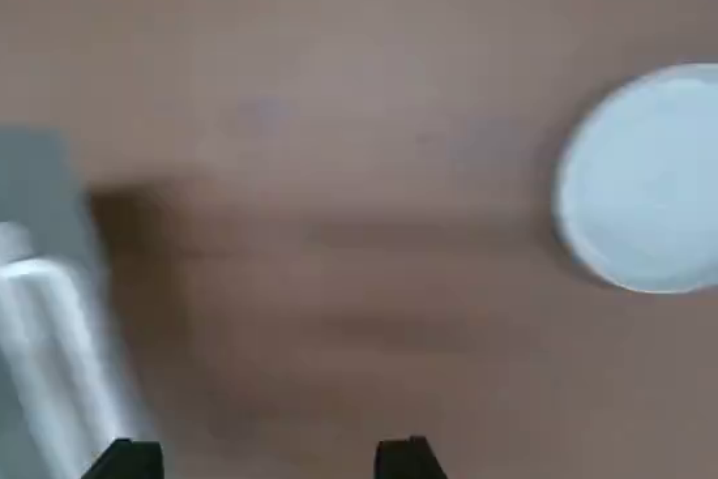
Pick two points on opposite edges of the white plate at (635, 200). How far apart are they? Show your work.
Actual span ≈ 17.6 cm
Edge pixels: (635, 81), (635, 290)
Span in pixels = 290 − 81 = 209 px
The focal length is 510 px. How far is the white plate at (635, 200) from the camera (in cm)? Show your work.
Depth = focal length × actual span / span in pixels = 510 × 17.6 / 209 = 42.9 cm
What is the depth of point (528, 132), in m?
0.434
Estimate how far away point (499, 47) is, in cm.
42.0
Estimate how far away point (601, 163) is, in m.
0.432
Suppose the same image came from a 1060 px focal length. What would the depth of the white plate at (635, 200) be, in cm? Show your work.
Depth = focal length × actual span / span in pixels = 1060 × 17.6 / 209 = 89.3 cm
